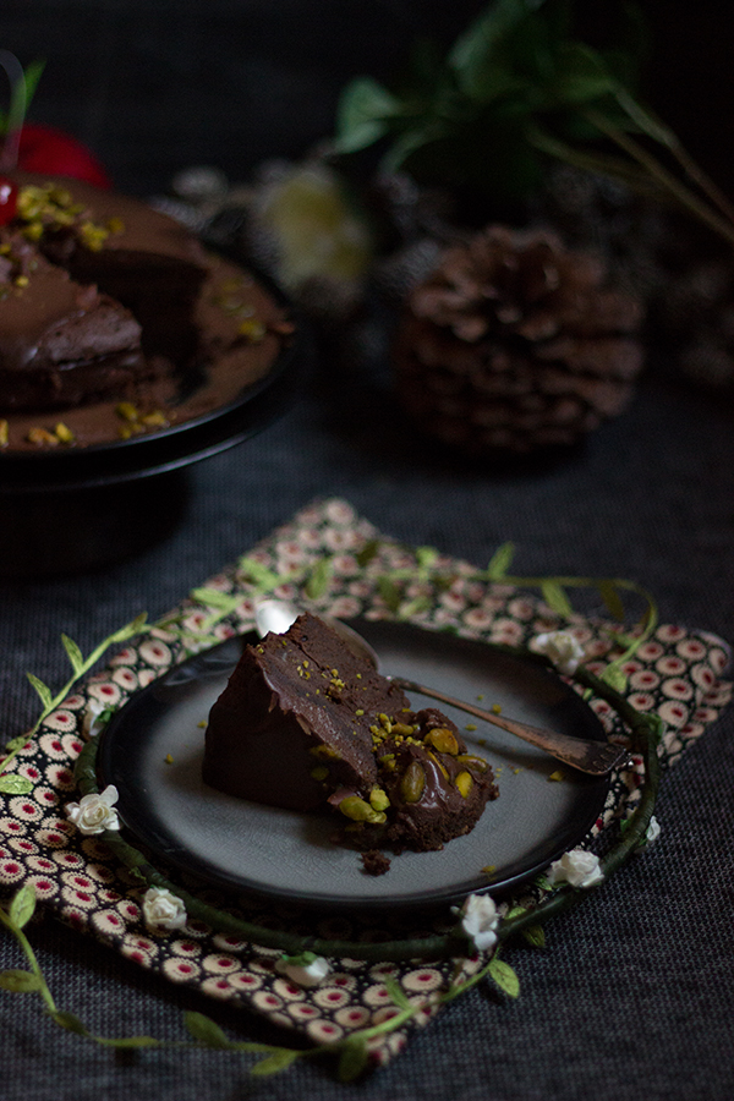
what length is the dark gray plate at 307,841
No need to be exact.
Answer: Around 7 inches.
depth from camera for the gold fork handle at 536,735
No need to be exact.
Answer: Around 23 inches.
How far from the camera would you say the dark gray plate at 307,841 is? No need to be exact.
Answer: Around 22 inches.
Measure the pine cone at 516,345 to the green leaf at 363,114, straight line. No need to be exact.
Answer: Around 7 inches.
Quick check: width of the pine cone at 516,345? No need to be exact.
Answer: Around 5 inches.
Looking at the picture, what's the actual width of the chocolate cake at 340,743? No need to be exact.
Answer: Around 2 inches.
